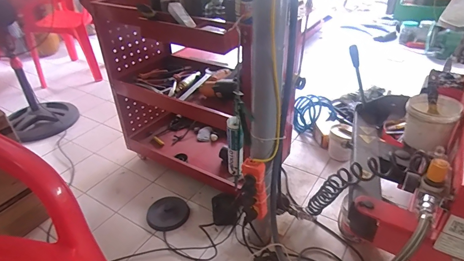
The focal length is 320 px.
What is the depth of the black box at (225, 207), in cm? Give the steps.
Opposite edges: (225, 193), (225, 225)
Real size ≈ 12.8 cm
Size in pixels = 225 - 193 = 32 px
Distance = focal length * real size / size in pixels = 320 * 12.8 / 32 = 128.0 cm
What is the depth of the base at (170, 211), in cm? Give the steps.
Opposite edges: (146, 214), (189, 214)
Real size ≈ 16.9 cm
Size in pixels = 189 - 146 = 43 px
Distance = focal length * real size / size in pixels = 320 * 16.9 / 43 = 125.8 cm
